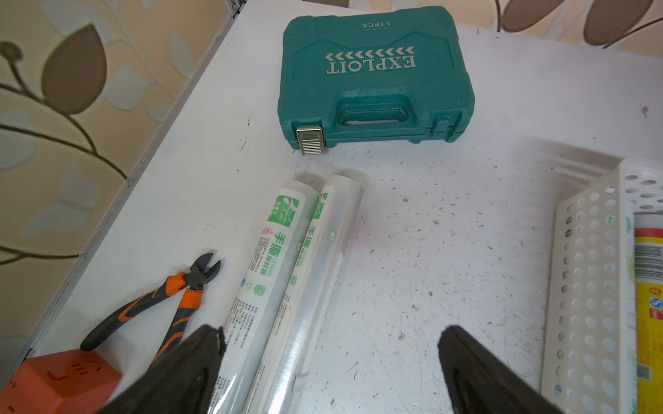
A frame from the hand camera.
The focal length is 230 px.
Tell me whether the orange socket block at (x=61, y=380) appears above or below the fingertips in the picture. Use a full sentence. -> In the picture, the orange socket block at (x=61, y=380) is below the fingertips.
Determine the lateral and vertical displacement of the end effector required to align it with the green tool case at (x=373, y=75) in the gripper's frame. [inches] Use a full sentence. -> To aim the arm at the green tool case at (x=373, y=75), jog it 2.2 inches to the right and 3.7 inches up.
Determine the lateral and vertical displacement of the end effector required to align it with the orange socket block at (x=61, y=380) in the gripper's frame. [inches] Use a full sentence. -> To aim the arm at the orange socket block at (x=61, y=380), jog it 9.8 inches to the left and 5.6 inches down.
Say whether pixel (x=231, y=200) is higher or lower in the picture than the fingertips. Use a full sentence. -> Pixel (x=231, y=200) is higher in the picture.
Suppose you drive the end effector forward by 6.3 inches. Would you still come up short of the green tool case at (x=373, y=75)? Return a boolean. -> True
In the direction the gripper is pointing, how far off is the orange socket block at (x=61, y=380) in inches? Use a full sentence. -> Looking down the gripper's axis, the fingertips are behind the orange socket block at (x=61, y=380) by 2.4 inches.
